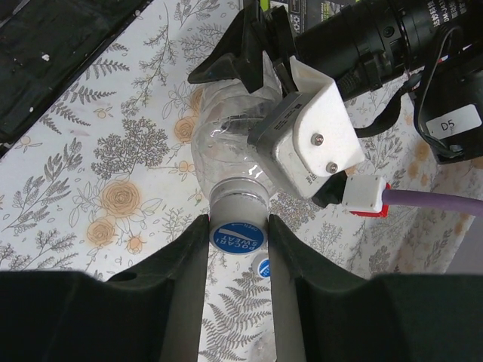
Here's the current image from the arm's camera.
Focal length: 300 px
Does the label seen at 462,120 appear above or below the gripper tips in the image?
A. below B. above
B.
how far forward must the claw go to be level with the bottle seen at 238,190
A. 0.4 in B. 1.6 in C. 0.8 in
A.
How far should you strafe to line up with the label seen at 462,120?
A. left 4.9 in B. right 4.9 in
B.
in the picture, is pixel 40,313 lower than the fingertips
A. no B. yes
B.
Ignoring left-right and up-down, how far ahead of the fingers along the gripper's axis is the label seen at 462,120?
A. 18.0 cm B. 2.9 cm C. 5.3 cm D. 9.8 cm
C.
